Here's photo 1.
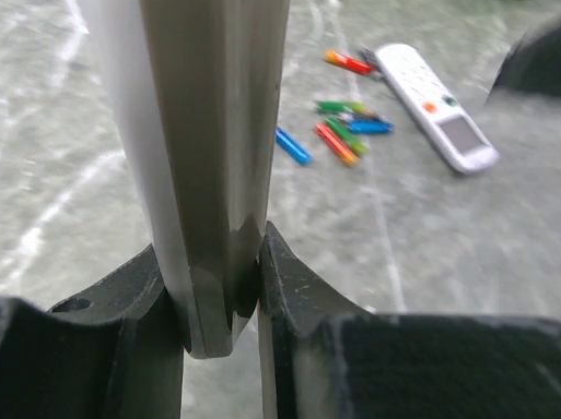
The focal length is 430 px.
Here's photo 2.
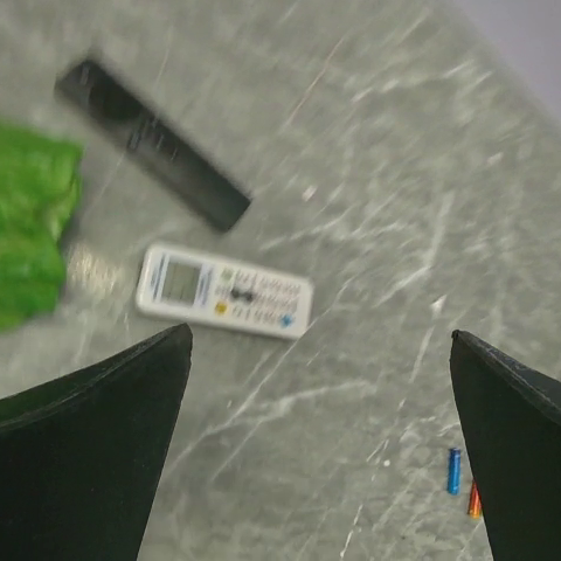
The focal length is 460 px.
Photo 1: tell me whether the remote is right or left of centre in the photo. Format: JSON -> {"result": "right"}
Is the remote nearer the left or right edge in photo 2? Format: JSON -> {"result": "left"}
